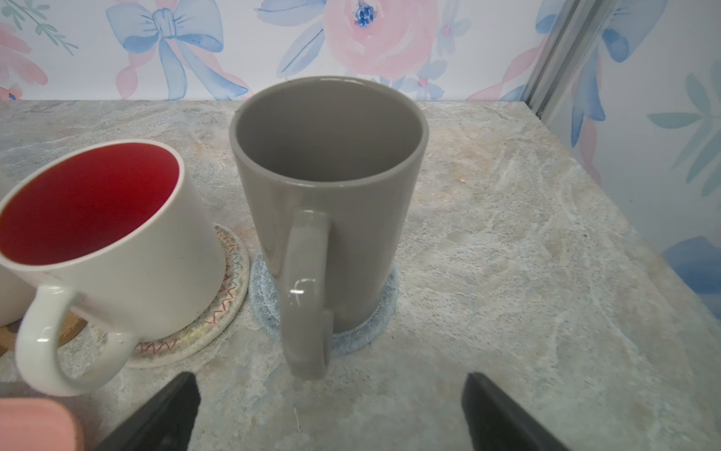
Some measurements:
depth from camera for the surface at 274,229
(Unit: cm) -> 11.4
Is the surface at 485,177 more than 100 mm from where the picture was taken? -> yes
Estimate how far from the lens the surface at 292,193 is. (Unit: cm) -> 9.4
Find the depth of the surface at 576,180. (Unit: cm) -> 30.6
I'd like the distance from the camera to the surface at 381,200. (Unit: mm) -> 102
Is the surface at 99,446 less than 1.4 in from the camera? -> no
